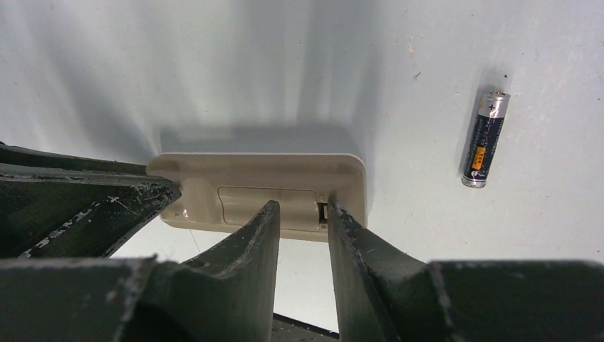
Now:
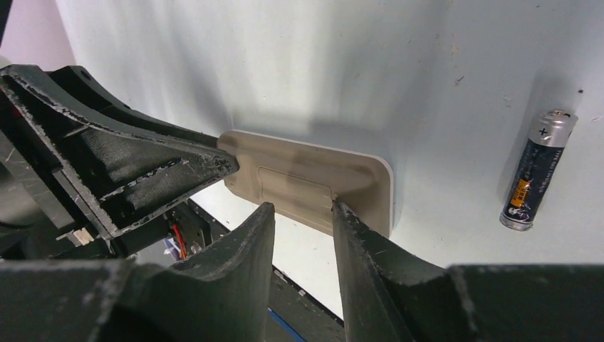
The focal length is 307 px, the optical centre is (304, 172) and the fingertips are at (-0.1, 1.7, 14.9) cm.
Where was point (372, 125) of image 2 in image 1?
[339, 123]
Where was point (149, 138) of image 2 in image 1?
[59, 177]
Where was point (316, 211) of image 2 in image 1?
[298, 218]
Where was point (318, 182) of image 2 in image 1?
[297, 188]
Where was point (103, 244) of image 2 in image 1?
out of view
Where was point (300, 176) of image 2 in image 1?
[274, 186]
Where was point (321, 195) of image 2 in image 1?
[304, 201]
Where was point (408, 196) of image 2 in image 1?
[379, 181]
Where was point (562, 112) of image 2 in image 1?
[499, 92]
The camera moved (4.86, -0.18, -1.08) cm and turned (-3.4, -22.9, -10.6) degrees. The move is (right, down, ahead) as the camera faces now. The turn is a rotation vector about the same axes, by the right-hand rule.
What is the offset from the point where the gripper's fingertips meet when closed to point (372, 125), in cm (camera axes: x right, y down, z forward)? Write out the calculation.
In image 1: (339, 123)
Lens distortion: small
Without the rotation = (339, 123) rotated by (3.4, 22.9, 10.6) degrees = (490, 116)
Disparity in x = 490 - 372 = 118 px
Pixels from centre = 490 - 304 = 186 px
Depth = (focal length * move right - pixels from centre * move ahead) / disparity = (307 * 4.86 - 186 * (-1.08)) / 118 = (1492.02 - (-200.88)) / 118 = 1692.9 / 118 = 14.3 cm
Right of the camera = (x - centre x) * depth / focal length = (372 - 304) * 14.3 / 307 = 3.2 cm
Down from the camera = (y - centre y) * depth / focal length = (125 - 172) * 14.3 / 307 = -2.2 cm
Offset = (right, down, depth) - fingertips = (3.2, -2.2, 14.3) - (-0.1, 1.7, 14.9) = (3.3, -3.9, -0.6) cm
Would the fingertips close on that exact spot? no
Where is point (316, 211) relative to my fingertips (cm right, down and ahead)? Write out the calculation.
In image 1: (298, 218)
Lens distortion: small
Without the rotation = (298, 218) rotated by (3.4, 22.9, 10.6) degrees = (418, 212)
Disparity in x = 418 - 316 = 102 px
Pixels from centre = 418 - 304 = 114 px
Depth = (focal length * move right - pixels from centre * move ahead) / disparity = (307 * 4.86 - 114 * (-1.08)) / 102 = (1492.02 - (-123.12)) / 102 = 1615.14 / 102 = 15.8 cm
Right of the camera = (x - centre x) * depth / focal length = (316 - 304) * 15.8 / 307 = 0.6 cm
Down from the camera = (y - centre y) * depth / focal length = (211 - 172) * 15.8 / 307 = 2.0 cm
Offset = (right, down, depth) - fingertips = (0.6, 2.0, 15.8) - (-0.1, 1.7, 14.9) = (0.7, 0.3, 0.9) cm
Would the fingertips close on that exact spot? yes
